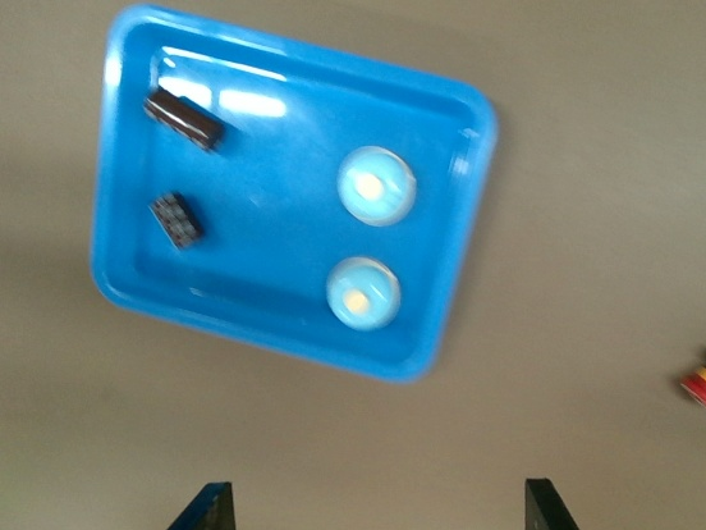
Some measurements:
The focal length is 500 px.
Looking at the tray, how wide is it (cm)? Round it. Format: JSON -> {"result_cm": 33}
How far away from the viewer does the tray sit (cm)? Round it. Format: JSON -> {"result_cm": 44}
